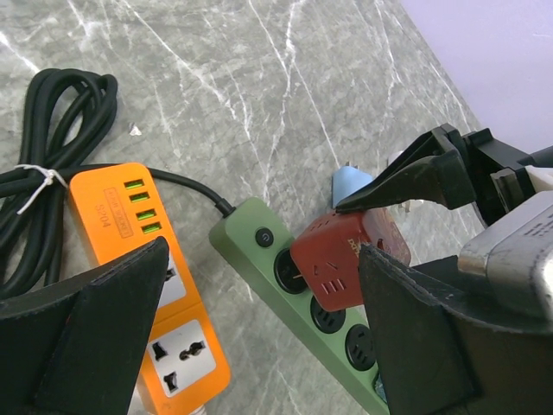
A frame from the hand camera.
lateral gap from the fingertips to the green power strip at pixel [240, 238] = 21 mm left
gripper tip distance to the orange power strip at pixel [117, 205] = 113 mm
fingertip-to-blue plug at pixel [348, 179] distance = 220 mm
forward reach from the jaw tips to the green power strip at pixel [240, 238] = 63 mm
